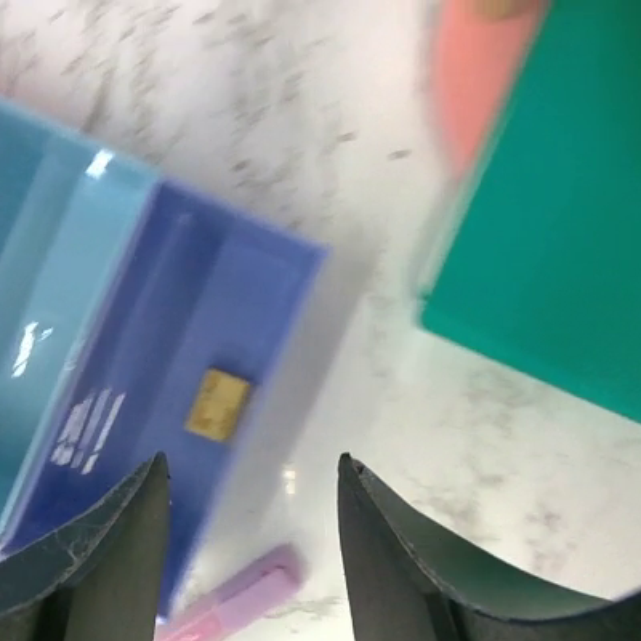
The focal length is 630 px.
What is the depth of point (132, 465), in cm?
32.0
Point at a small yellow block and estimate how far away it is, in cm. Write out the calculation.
Location: (221, 399)
Edge pixels: (206, 437), (230, 375)
Size in pixels = √((230 - 206)² + (437 - 375)²) = 66 px
Real size ≈ 3.2 cm
Depth = focal length · real size / size in pixels = 630 · 3.2 / 66 = 30.5 cm
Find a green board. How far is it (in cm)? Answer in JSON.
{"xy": [609, 271], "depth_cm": 28.4}
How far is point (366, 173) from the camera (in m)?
0.317
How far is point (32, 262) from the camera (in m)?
0.313
